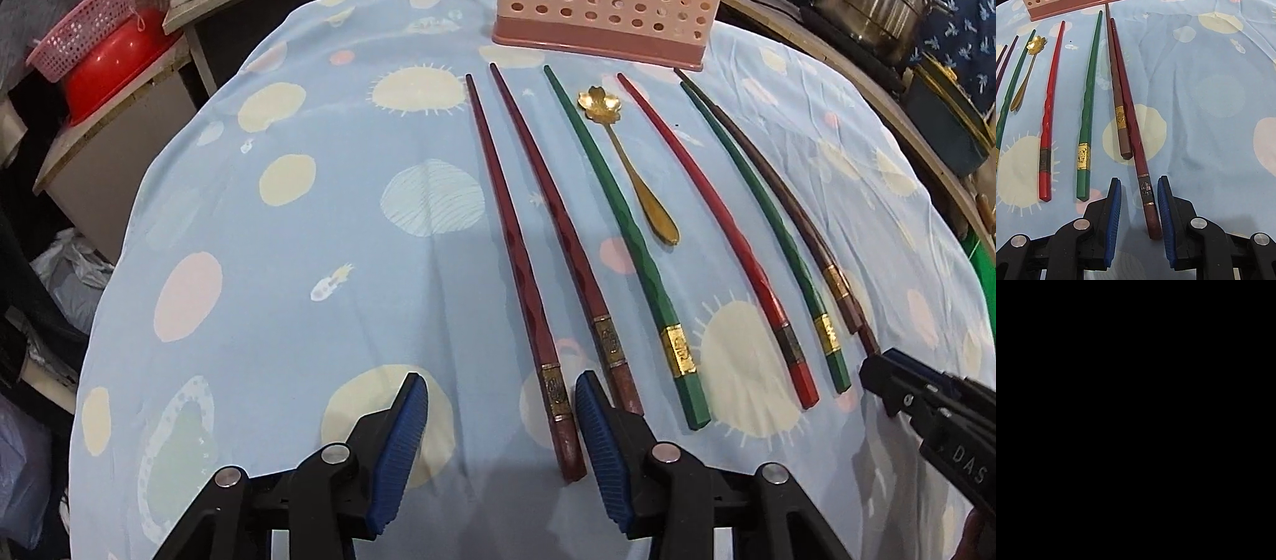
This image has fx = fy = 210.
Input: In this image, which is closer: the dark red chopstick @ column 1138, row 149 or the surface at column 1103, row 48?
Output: The dark red chopstick @ column 1138, row 149
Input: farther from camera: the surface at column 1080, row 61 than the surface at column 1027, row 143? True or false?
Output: True
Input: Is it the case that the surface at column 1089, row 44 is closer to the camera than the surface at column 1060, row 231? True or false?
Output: False
